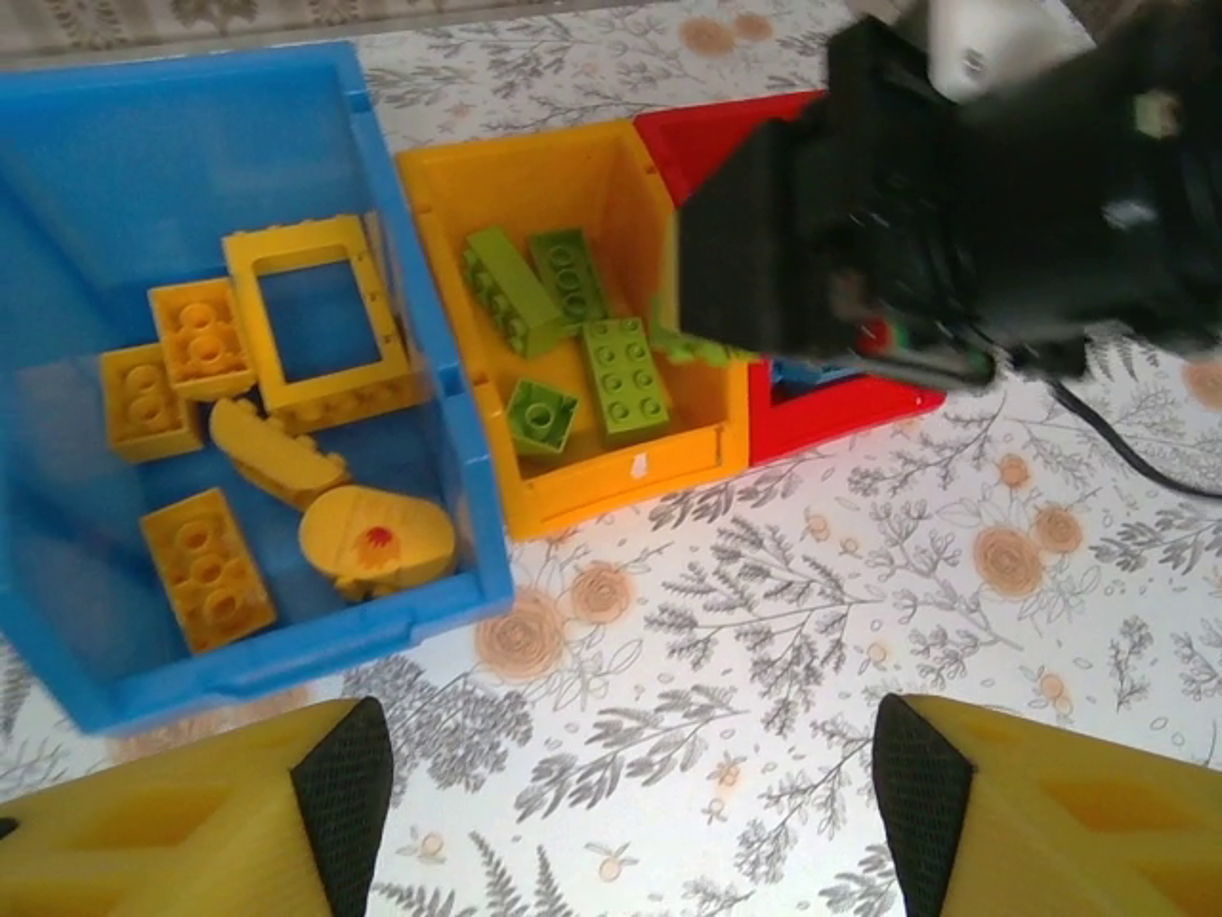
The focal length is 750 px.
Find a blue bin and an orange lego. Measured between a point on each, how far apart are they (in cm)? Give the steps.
Blue bin: pixel (134, 163), depth ≈ 31.6 cm
Orange lego: pixel (197, 545), depth ≈ 30.9 cm
Gap across the image ≈ 16.6 cm
Depth gap = 31.6 - 30.9 = 0.7 cm
Distance = √(gap across the image² + depth gap²) = √(16.6² + 0.7²) = 16.6 cm
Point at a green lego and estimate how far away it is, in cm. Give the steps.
Location: (506, 287)
Edge pixels: (471, 234), (549, 350)
Size in the image = √((549 - 471)² + (350 - 234)²) = 140 px
Physical size ≈ 7.1 cm
Depth = focal length × physical size / size in the image = 750 × 7.1 / 140 = 38.0 cm
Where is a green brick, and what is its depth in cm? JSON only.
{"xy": [541, 411], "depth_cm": 36.0}
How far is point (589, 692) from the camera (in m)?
0.332
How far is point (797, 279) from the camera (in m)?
0.176
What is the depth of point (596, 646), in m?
0.341
